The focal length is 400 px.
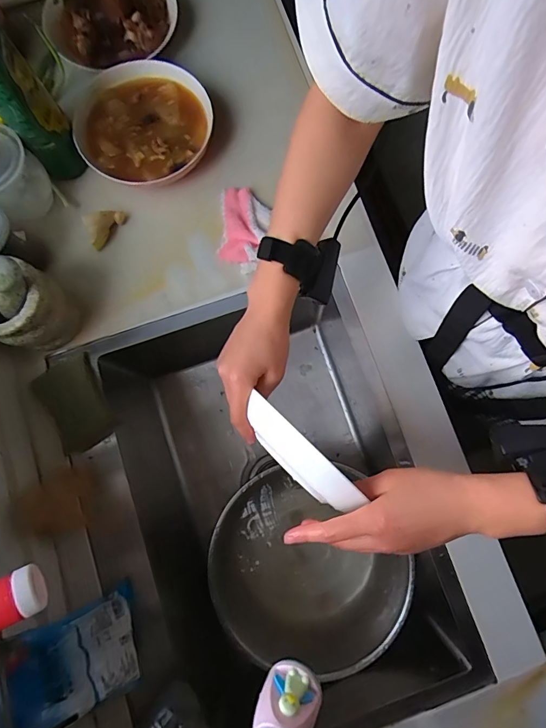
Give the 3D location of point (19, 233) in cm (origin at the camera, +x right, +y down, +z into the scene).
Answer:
(-33.8, -17.6, 55.6)

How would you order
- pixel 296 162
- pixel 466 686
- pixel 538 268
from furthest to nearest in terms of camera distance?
pixel 466 686, pixel 296 162, pixel 538 268

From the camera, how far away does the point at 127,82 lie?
0.637m

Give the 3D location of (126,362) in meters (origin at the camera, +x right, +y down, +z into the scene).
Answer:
(-0.227, -0.003, 0.644)

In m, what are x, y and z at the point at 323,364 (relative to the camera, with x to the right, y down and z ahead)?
(0.104, -0.001, 0.795)

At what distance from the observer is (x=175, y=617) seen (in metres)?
0.722

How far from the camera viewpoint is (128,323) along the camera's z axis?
0.598 metres

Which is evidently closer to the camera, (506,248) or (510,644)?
(506,248)

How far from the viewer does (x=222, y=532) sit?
2.076 feet

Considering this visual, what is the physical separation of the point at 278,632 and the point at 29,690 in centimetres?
31.6

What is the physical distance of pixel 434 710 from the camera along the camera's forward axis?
48.9 cm

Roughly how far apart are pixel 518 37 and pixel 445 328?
0.310 meters

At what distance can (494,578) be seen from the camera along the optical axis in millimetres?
593

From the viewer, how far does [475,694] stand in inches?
19.27

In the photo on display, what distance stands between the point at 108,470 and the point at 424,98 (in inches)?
29.53

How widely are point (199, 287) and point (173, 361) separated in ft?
0.615

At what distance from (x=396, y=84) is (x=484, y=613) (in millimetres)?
664

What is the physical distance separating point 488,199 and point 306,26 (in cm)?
18.3

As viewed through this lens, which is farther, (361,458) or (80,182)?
(361,458)

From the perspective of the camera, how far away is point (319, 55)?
28.8cm

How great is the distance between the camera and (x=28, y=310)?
50.2 cm

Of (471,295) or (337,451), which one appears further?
(337,451)

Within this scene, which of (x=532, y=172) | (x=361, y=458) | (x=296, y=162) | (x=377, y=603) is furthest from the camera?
(x=361, y=458)
